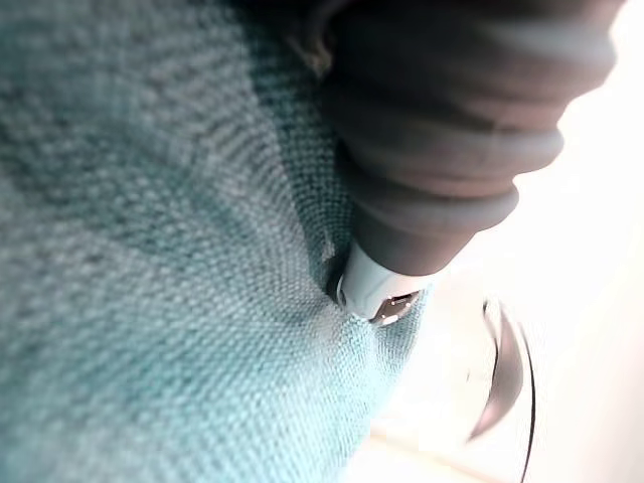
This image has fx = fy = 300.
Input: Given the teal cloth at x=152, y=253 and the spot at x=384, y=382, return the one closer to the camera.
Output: the teal cloth at x=152, y=253
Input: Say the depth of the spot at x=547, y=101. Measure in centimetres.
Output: 5.4 cm
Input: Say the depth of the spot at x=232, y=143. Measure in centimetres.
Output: 6.2 cm
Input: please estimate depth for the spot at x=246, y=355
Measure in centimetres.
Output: 7.4 cm
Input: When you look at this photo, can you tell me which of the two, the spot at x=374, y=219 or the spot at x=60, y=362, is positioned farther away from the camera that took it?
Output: the spot at x=374, y=219
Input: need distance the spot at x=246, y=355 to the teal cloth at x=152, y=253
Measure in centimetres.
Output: 3.3 cm
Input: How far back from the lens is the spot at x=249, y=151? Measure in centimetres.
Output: 6.5 cm
